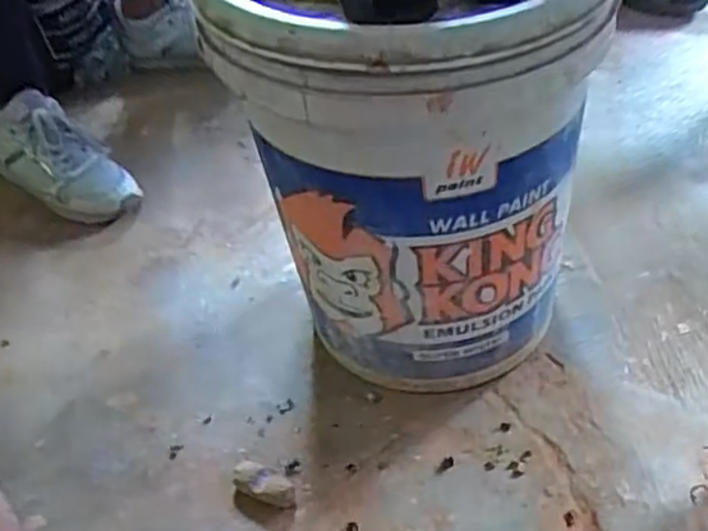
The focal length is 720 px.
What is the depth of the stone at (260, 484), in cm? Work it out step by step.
Endpoints: (233, 472), (296, 498)
Real size ≈ 6.2 cm
Size in the image = √((296 - 233)² + (498 - 472)²) = 68 px
Depth = focal length × real size / size in the image = 720 × 6.2 / 68 = 65.6 cm
